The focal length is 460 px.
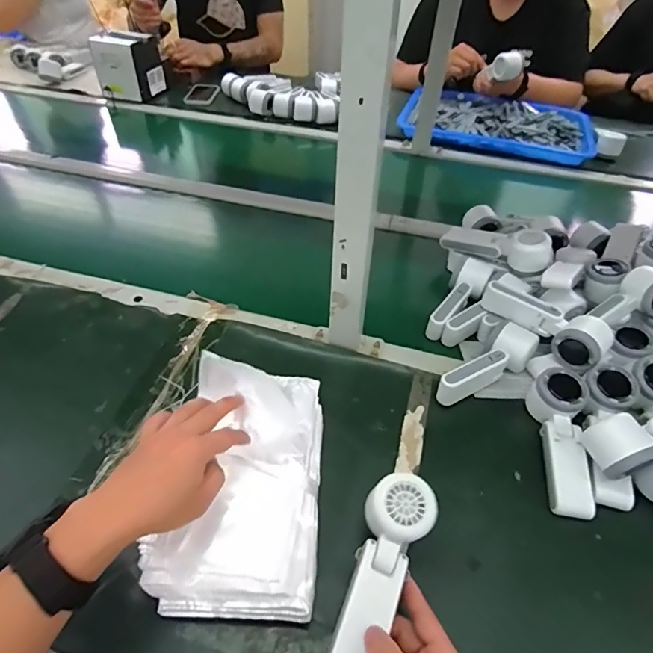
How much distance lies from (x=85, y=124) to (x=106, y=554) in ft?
6.269

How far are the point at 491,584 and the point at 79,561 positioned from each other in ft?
1.222

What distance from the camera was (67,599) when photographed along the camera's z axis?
0.326m

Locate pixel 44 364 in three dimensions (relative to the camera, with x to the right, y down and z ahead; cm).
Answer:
(-37.6, 5.1, 61.4)

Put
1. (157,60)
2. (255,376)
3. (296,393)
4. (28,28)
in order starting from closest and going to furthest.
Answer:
(255,376), (296,393), (157,60), (28,28)

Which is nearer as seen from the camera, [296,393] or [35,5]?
[296,393]

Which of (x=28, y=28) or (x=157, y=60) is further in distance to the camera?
(x=28, y=28)

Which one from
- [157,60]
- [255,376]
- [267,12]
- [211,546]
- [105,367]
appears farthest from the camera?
[267,12]

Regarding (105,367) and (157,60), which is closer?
(105,367)

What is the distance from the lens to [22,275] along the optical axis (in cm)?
74.5

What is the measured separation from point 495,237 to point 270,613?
0.602 meters

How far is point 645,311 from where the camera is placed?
0.639 m

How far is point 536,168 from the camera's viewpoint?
1.092 meters

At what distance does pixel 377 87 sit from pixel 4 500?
56.3cm

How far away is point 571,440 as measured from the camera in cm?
52.3

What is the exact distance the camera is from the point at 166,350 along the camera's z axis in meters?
0.638

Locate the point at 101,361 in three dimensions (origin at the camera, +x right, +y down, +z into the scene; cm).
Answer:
(-30.4, 4.7, 62.1)

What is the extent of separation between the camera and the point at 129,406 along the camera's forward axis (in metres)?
0.575

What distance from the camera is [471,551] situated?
1.562 ft

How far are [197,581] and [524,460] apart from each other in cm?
37.3

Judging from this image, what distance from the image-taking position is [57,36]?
1.634 metres

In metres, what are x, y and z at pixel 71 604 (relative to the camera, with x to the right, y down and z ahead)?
(-0.184, 0.200, 0.332)

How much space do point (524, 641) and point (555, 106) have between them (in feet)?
4.400
